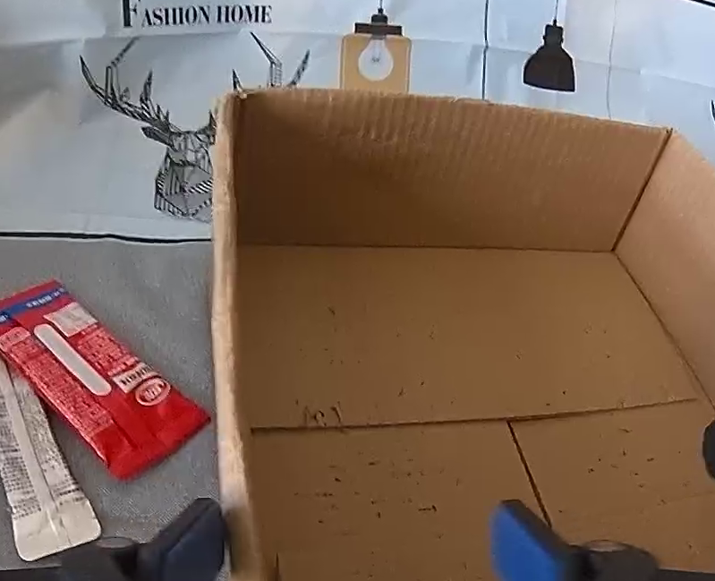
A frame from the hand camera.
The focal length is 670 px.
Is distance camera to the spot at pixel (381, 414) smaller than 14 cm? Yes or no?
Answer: no
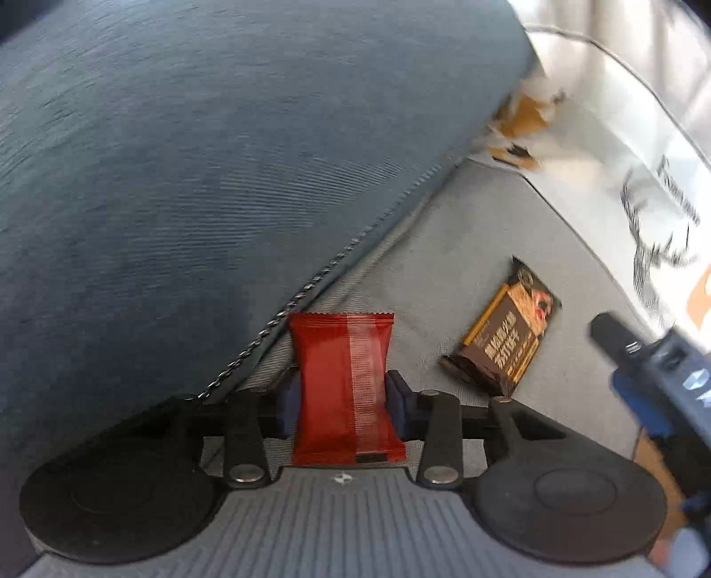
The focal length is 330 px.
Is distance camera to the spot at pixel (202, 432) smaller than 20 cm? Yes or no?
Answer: yes
